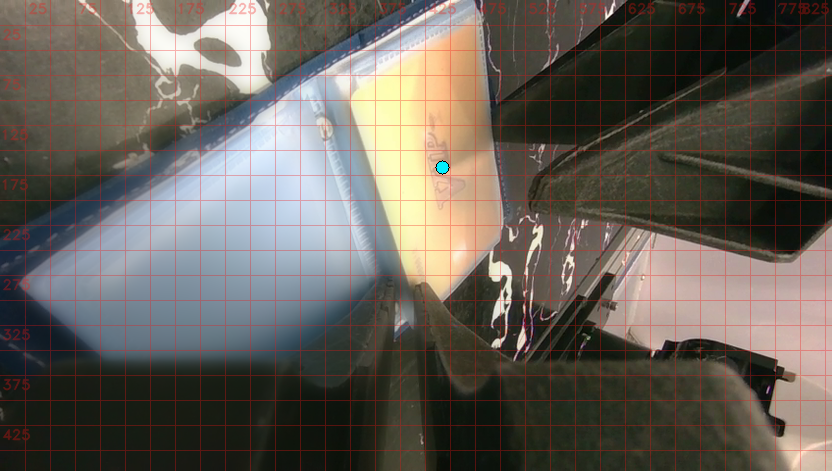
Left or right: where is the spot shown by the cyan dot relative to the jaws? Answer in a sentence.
To reach the spot shown by the cyan dot, the hand has to go right.
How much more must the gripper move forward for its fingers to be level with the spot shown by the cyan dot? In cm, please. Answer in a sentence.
To be level with the spot shown by the cyan dot, the gripper must still advance 2.6 cm.
